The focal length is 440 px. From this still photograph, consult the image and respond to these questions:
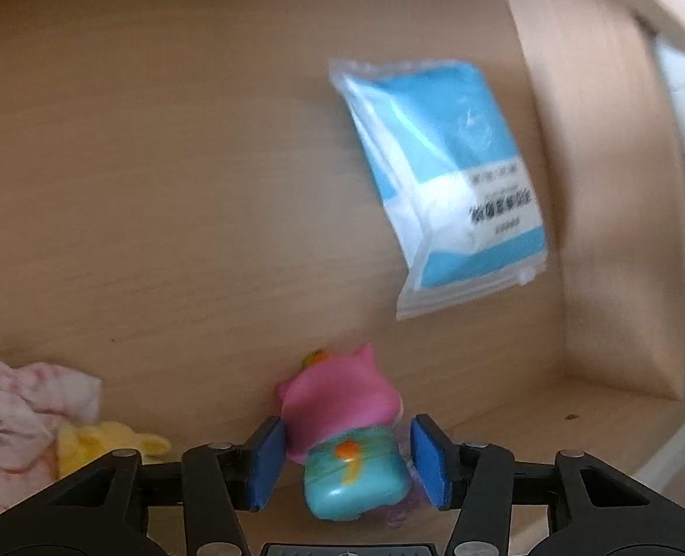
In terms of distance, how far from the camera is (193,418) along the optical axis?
16.7 centimetres

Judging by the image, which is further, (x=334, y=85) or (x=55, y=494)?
(x=334, y=85)

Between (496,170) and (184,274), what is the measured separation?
0.464 feet

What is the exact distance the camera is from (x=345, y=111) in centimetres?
19.8

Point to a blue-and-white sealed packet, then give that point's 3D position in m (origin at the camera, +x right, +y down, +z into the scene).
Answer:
[440, 181], at (0.040, -0.041, 0.177)

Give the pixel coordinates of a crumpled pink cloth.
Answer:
[13, 420]

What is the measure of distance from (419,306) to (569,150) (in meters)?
0.15

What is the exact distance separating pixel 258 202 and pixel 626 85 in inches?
8.50

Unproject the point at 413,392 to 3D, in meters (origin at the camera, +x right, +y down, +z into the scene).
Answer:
(0.036, 0.058, 0.215)

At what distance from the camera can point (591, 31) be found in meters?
0.21

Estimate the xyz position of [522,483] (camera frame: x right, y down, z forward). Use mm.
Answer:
(39, 44, 82)

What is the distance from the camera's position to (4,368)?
0.12 metres

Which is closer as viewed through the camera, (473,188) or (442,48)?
(473,188)

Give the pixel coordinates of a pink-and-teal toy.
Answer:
[346, 438]

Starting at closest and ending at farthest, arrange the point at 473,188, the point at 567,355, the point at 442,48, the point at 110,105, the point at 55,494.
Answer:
the point at 55,494 → the point at 110,105 → the point at 473,188 → the point at 442,48 → the point at 567,355

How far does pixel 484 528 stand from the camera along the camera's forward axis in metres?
0.06

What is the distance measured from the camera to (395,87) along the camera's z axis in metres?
0.18

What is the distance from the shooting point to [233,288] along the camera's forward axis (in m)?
0.17

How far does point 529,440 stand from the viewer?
20.4 cm

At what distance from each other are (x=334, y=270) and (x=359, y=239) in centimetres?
1.9
